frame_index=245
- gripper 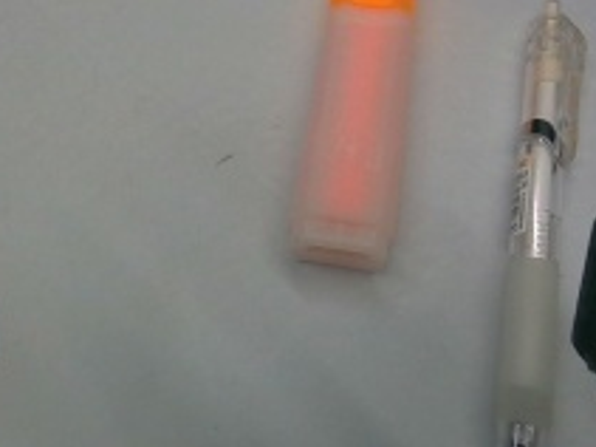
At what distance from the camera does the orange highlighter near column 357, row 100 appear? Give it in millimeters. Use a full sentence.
The orange highlighter near column 357, row 100 sits 165 mm from the camera.

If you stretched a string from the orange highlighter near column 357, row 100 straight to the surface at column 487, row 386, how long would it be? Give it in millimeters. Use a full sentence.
The distance separating the orange highlighter near column 357, row 100 and the surface at column 487, row 386 is roughly 77 mm.

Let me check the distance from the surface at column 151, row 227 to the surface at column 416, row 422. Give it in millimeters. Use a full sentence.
The vector from the surface at column 151, row 227 to the surface at column 416, row 422 has a length of 80 mm.

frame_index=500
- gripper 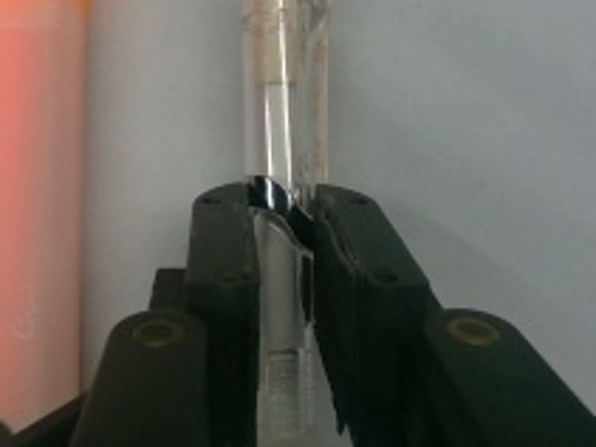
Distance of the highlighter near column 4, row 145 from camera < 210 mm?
Yes.

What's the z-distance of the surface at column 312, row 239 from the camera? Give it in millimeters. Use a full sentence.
In this image, the depth of the surface at column 312, row 239 is roughly 92 mm.

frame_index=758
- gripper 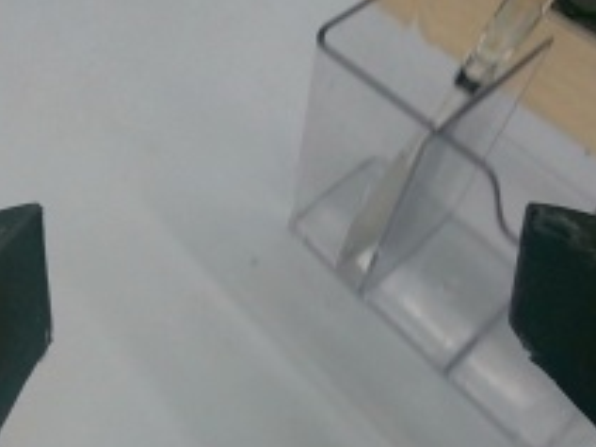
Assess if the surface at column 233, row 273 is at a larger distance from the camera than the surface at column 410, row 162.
Yes.

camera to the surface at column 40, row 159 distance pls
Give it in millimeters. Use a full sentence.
The range from the camera to the surface at column 40, row 159 is 262 mm.

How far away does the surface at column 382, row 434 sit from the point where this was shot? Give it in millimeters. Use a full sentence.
The distance from the camera to the surface at column 382, row 434 comes out to 219 mm.

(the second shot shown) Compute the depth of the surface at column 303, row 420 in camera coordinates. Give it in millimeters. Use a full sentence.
The surface at column 303, row 420 appears at a camera distance of 92 mm.

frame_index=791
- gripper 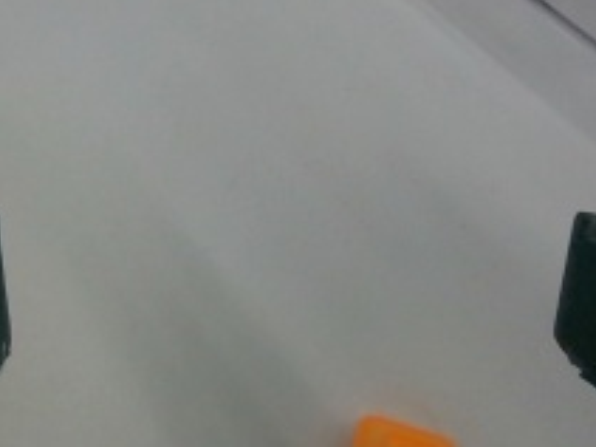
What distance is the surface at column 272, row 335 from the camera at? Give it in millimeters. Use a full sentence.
The surface at column 272, row 335 sits 190 mm from the camera.

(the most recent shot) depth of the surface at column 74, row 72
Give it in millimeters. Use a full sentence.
The z-distance from the camera to the surface at column 74, row 72 is 221 mm.

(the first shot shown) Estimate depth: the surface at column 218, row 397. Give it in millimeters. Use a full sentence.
The camera is separated from the surface at column 218, row 397 by 140 mm.

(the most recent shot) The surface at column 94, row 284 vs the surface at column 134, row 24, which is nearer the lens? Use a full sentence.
Comparing how far the surface at column 94, row 284 and the surface at column 134, row 24 are from the camera, the nearer is the surface at column 94, row 284.

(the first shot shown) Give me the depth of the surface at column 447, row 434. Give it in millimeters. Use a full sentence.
Along the camera's viewing axis, the surface at column 447, row 434 is 138 mm out.

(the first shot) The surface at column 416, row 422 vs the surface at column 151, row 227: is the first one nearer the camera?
Yes.

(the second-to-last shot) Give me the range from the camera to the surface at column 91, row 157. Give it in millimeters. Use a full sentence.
Relative to the camera, the surface at column 91, row 157 sits at a depth of 265 mm.

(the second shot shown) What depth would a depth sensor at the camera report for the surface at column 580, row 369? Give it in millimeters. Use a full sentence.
The z-distance from the camera to the surface at column 580, row 369 is 123 mm.

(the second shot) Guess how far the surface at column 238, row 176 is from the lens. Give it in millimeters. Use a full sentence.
The surface at column 238, row 176 is at a depth of 100 mm.

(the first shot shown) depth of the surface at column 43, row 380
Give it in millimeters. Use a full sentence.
Judging by eye, the surface at column 43, row 380 is 140 mm from the camera.

